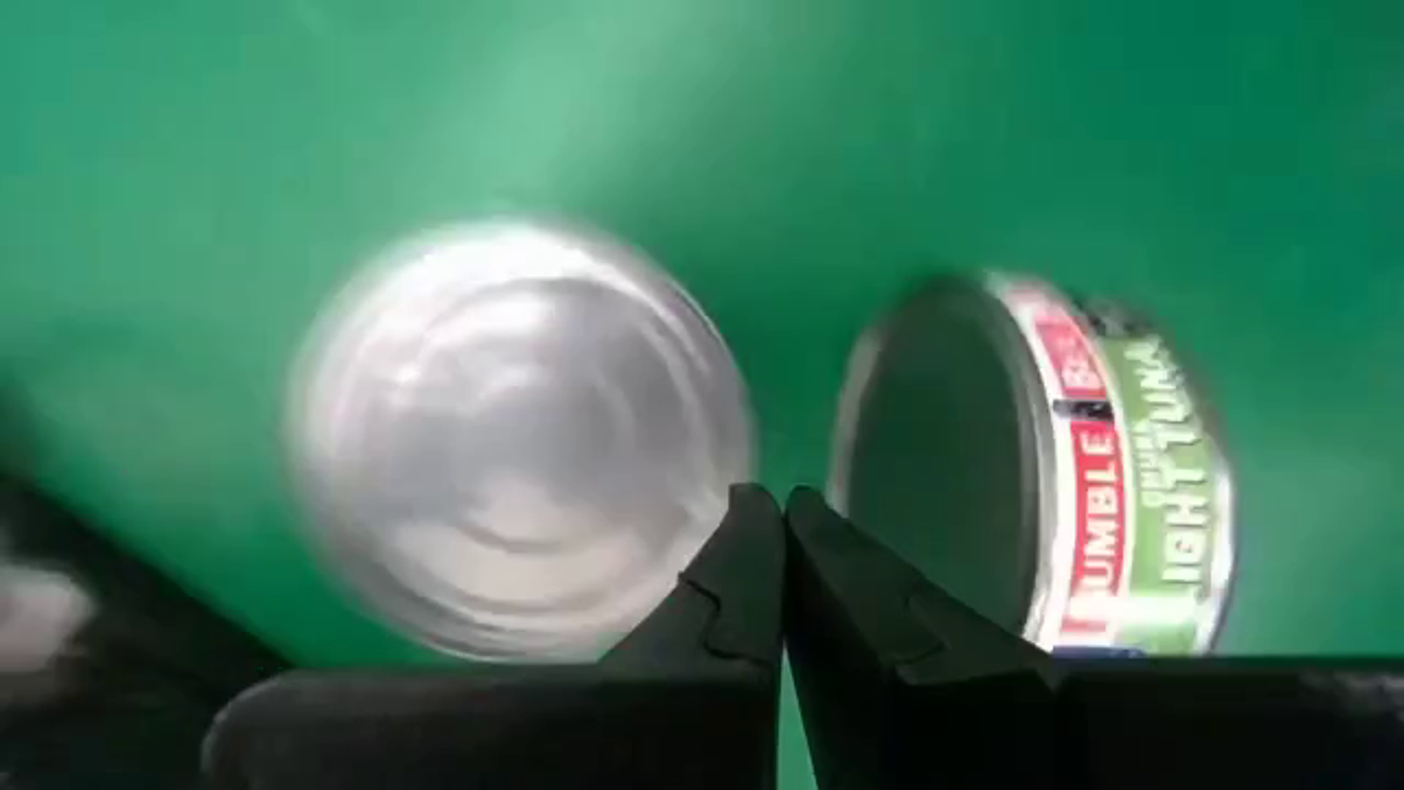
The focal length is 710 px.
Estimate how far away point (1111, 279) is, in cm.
17.6
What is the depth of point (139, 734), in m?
0.135
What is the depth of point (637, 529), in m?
0.176
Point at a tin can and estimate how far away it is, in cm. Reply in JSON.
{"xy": [1016, 464], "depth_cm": 11.4}
